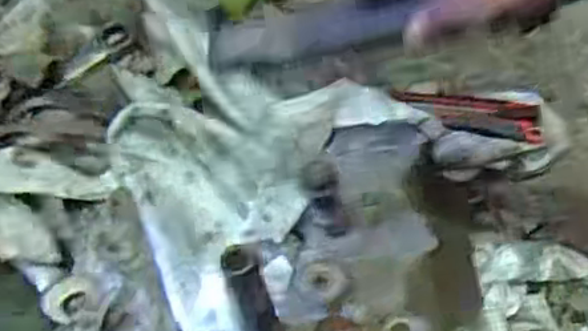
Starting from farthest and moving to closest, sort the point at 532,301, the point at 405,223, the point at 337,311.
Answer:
the point at 532,301 → the point at 405,223 → the point at 337,311

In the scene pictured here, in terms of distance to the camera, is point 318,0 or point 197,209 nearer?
point 197,209

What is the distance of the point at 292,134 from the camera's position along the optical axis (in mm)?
598

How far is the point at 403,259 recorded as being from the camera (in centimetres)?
44.4

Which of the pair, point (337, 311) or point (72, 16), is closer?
point (337, 311)

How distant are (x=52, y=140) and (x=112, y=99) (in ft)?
0.175

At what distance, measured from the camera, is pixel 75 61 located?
2.021ft

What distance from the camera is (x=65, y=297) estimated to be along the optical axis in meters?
0.536

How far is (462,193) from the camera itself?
0.575m

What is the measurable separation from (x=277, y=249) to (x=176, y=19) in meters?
0.219

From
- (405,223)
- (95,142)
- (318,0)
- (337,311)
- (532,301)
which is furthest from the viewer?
(318,0)

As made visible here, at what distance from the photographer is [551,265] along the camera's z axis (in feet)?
1.738

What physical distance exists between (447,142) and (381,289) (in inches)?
7.35

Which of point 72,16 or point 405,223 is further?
point 72,16

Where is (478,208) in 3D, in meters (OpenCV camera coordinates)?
(0.130, 0.030, 0.565)

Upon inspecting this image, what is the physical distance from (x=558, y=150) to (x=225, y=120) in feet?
0.818

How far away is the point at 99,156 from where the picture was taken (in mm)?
576

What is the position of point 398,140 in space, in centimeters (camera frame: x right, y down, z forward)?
(6.6, -1.6, 50.8)

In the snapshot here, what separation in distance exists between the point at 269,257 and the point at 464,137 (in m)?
0.169

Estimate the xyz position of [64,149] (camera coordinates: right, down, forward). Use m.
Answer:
(-0.156, -0.011, 0.574)

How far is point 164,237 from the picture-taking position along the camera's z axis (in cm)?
54.1

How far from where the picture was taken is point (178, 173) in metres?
0.568

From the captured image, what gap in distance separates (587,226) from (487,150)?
0.291ft
